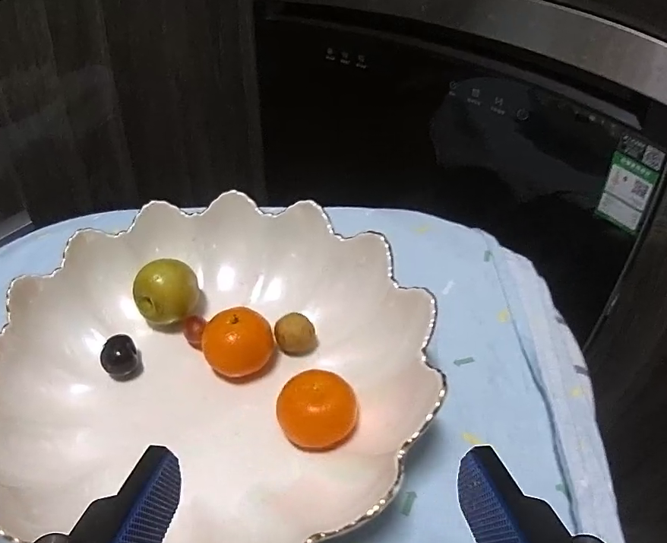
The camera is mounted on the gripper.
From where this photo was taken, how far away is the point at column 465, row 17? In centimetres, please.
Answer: 39.4 centimetres
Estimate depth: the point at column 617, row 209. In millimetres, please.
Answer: 364 millimetres
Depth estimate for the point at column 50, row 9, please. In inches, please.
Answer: 18.0 inches
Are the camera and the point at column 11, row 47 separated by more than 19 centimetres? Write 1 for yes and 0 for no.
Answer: 1
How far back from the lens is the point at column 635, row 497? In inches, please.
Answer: 17.6 inches
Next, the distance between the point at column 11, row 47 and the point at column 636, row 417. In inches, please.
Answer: 34.2 inches
